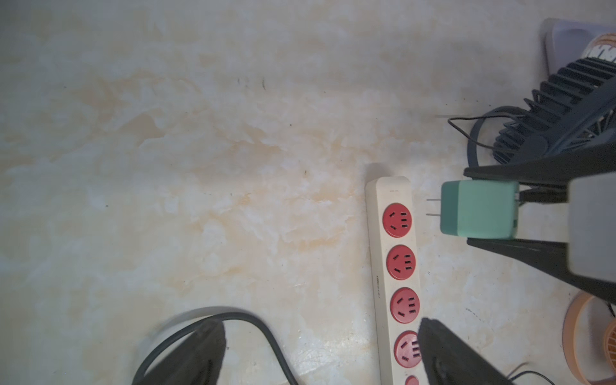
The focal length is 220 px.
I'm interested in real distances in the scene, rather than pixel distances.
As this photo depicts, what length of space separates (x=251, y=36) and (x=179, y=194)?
18.9cm

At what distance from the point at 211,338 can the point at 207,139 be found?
204 mm

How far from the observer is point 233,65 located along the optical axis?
0.808 ft

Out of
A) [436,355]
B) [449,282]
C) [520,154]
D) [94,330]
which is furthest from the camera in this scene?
[449,282]

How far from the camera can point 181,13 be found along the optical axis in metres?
0.239

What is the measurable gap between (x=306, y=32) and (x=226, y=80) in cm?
11.6

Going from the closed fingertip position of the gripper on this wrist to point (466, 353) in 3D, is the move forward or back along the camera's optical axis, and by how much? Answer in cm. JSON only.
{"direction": "back", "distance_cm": 2.6}

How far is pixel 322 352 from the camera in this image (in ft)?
0.799

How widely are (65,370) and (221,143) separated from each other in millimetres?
240

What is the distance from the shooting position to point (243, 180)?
0.239 m

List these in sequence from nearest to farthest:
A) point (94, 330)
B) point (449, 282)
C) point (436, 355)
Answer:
point (436, 355) → point (94, 330) → point (449, 282)

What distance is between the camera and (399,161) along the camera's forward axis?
0.282m

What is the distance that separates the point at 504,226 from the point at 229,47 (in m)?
0.302

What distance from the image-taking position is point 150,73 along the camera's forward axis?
22.8 cm

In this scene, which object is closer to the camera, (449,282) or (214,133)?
(214,133)

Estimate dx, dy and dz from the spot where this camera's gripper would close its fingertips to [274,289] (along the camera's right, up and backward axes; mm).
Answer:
(-43, -40, -142)

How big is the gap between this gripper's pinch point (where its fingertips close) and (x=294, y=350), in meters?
0.177

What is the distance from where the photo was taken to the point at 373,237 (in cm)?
25.6

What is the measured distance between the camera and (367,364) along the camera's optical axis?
0.831ft

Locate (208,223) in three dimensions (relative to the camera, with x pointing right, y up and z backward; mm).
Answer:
(-111, -22, -229)

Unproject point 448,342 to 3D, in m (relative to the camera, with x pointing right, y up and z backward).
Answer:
(0.046, -0.046, -0.074)

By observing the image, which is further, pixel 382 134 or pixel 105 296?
pixel 382 134

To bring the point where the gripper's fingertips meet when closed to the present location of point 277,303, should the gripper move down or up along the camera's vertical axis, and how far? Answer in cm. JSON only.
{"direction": "down", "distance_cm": 5.5}

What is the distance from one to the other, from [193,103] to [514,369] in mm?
521

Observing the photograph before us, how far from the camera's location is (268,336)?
22.9 centimetres

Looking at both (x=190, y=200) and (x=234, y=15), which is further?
(x=234, y=15)

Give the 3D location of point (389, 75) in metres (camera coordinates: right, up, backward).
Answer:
(0.101, 0.158, -0.288)
